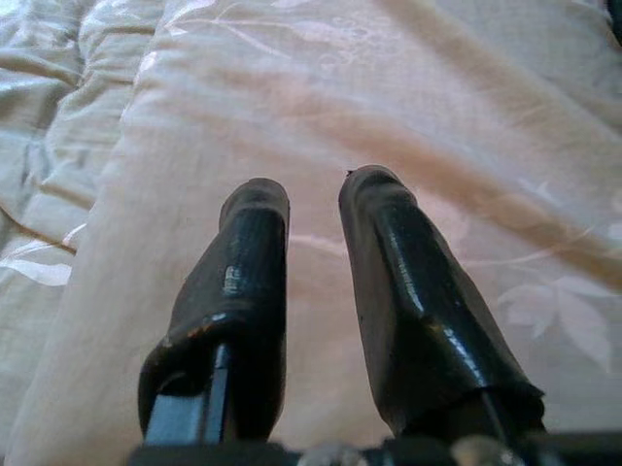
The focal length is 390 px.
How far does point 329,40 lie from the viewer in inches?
11.40

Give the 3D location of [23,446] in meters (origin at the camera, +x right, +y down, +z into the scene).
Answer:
(-0.120, 0.092, 0.166)

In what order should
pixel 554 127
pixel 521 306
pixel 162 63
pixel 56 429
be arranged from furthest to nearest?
pixel 162 63 → pixel 554 127 → pixel 521 306 → pixel 56 429

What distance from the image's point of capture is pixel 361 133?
0.796 ft

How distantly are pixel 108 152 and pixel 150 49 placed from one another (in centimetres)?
10.0

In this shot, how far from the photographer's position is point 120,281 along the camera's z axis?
19.5 centimetres

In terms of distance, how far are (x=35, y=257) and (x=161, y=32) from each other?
7.70 inches

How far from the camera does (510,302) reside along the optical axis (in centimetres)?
19.9

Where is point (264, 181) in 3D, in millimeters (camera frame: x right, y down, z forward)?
(-11, -12, 100)

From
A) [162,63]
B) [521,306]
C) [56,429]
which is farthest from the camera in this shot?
[162,63]

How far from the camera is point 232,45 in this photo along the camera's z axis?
289mm

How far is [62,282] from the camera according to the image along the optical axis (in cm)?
20.0

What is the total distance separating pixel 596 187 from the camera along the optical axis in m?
0.219

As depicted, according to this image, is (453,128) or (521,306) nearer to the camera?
(521,306)

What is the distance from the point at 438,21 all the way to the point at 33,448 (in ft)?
1.153

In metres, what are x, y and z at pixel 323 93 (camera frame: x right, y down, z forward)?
(0.009, -0.090, 0.261)

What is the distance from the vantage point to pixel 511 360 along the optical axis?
68 mm

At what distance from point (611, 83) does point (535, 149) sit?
0.293ft

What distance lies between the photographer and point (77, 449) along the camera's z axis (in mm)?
163

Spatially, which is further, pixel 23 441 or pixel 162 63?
pixel 162 63

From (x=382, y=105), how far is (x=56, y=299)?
0.716 ft

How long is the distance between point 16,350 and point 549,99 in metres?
0.326

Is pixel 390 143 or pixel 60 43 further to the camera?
pixel 60 43
